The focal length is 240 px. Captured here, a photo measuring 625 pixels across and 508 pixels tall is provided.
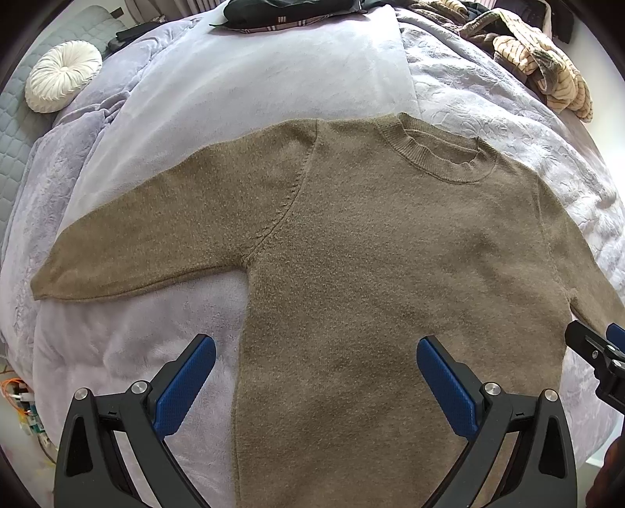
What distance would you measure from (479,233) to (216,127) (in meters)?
0.340

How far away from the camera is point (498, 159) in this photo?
0.236 meters

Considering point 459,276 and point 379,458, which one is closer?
point 379,458

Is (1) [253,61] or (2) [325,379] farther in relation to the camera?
(1) [253,61]

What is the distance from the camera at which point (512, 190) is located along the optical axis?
22.7cm

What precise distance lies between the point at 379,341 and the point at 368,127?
0.781 ft

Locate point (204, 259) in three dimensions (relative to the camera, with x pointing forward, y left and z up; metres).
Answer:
(0.214, 0.105, 0.004)

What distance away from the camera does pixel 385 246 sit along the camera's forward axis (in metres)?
0.214

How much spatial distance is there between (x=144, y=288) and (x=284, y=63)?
0.385 metres

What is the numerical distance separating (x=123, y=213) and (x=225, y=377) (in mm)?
228

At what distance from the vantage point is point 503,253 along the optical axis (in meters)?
0.214

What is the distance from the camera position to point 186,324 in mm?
200

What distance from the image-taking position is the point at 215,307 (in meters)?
0.205

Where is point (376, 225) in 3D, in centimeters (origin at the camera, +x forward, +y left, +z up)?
(21.9, -5.9, 3.5)

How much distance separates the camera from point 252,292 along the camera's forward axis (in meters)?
0.205

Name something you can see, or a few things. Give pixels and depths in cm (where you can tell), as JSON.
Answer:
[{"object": "round white cushion", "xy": [63, 76]}, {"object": "olive-brown knit sweater", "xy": [371, 254], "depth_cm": 21.2}, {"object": "dark folded garment", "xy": [289, 12]}]

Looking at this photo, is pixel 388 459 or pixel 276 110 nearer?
pixel 388 459

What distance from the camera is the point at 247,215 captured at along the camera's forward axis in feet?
0.737
